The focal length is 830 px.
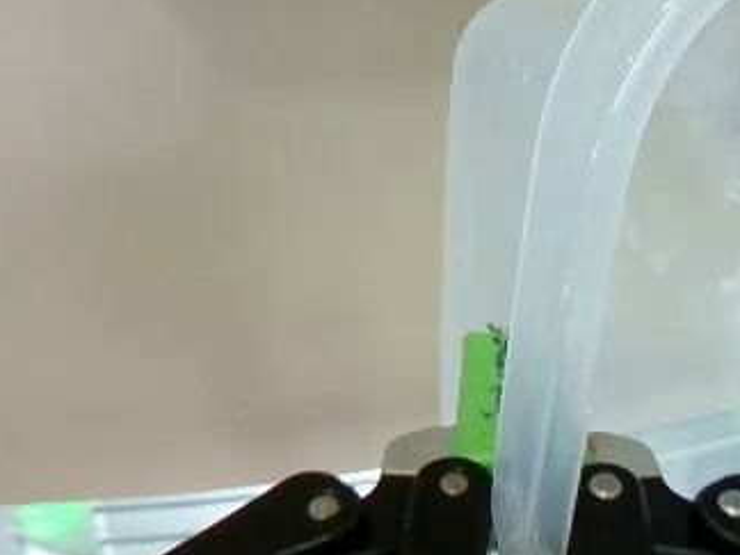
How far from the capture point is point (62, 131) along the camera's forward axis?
1.078 feet

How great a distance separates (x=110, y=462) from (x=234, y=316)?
0.10 m

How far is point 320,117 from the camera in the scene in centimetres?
35.1

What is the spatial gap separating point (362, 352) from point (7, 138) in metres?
0.19

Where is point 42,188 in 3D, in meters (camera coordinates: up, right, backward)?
(0.035, -0.141, -0.336)

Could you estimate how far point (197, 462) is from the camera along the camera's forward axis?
401 millimetres

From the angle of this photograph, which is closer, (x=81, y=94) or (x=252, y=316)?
(x=81, y=94)

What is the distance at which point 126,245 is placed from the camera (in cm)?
35.3

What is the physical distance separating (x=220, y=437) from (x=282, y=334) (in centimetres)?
6.3

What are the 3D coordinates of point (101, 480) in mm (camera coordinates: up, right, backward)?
(-103, -135, -394)

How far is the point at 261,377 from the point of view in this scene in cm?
39.2

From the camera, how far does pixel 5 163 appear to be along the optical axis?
0.33m

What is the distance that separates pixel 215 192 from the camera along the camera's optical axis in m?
0.35

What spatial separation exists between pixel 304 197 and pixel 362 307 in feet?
0.20

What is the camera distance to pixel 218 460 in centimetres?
40.4

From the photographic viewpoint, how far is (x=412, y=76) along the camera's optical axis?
0.35 metres

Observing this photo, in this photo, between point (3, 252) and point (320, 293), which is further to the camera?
point (320, 293)

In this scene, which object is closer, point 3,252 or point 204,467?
point 3,252

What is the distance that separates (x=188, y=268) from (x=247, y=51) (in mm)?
99

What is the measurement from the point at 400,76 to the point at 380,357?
0.444ft

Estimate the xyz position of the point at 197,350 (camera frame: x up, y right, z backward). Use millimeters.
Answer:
(-35, -80, -379)
